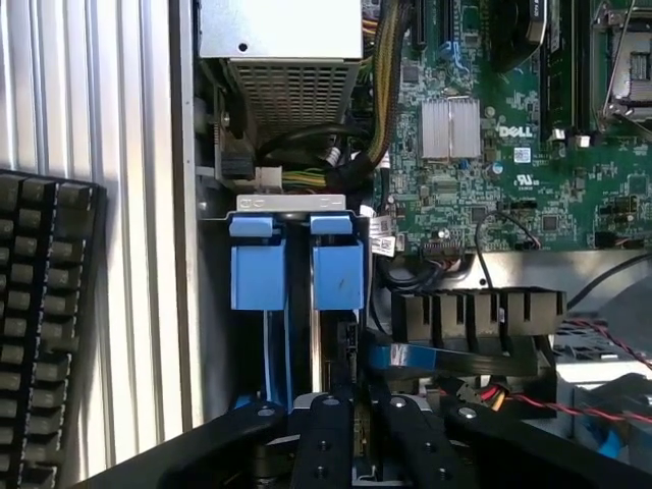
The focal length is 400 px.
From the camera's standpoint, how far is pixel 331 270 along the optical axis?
0.549 ft

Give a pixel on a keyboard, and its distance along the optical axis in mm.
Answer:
[46,325], 281 mm

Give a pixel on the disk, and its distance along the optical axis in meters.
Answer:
[336, 275], 0.168 meters

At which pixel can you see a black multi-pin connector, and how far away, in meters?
(442, 249), 0.305 meters

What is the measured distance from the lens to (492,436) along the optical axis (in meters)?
0.089

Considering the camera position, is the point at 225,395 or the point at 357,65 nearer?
the point at 357,65

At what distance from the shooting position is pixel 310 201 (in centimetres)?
16.5

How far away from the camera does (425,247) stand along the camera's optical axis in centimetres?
30.4

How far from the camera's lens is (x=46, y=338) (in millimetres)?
283

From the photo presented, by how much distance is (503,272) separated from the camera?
0.323 meters

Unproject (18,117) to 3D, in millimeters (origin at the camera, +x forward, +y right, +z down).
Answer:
(308, -238, -102)

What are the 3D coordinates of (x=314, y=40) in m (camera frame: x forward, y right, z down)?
(0.153, -0.004, -0.080)

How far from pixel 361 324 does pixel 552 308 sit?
13.4 centimetres

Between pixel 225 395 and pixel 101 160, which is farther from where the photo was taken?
pixel 101 160

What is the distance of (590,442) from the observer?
20.6 cm

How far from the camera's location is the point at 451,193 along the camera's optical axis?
0.308m

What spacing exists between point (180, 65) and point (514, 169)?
259 millimetres

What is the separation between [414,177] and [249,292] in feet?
0.616

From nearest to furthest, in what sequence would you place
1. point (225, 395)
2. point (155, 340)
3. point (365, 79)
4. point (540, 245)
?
point (225, 395) < point (365, 79) < point (540, 245) < point (155, 340)

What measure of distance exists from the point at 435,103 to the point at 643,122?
0.551 feet

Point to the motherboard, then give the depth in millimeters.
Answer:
[510, 154], 310 millimeters
